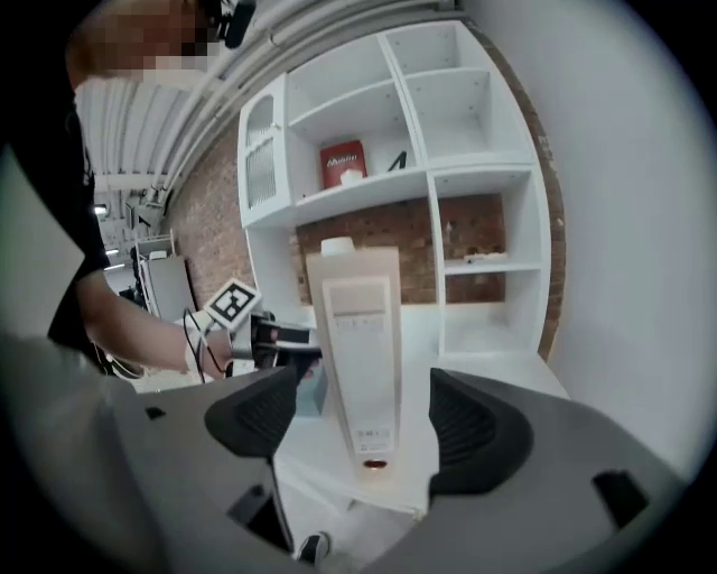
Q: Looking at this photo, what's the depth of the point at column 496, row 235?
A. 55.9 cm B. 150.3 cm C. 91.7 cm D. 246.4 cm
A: A. 55.9 cm
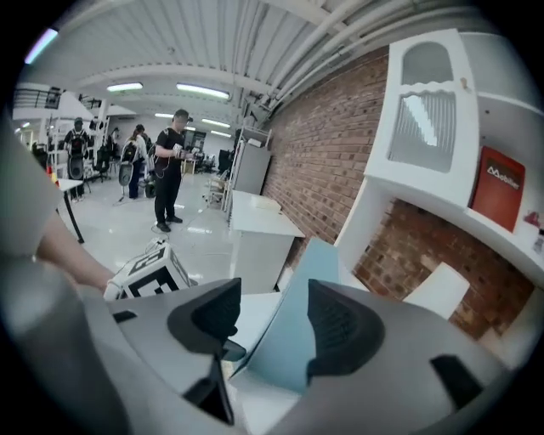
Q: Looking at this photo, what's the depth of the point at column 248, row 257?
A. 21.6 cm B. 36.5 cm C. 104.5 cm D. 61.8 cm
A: C. 104.5 cm
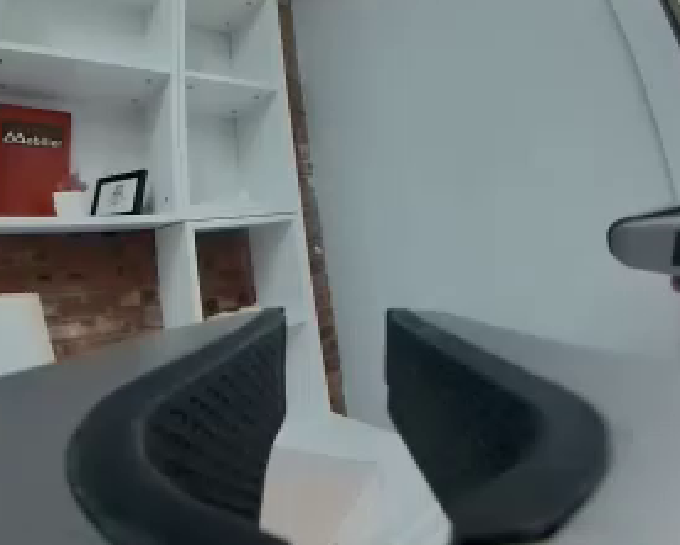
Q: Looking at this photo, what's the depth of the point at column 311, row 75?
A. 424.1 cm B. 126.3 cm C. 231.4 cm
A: B. 126.3 cm
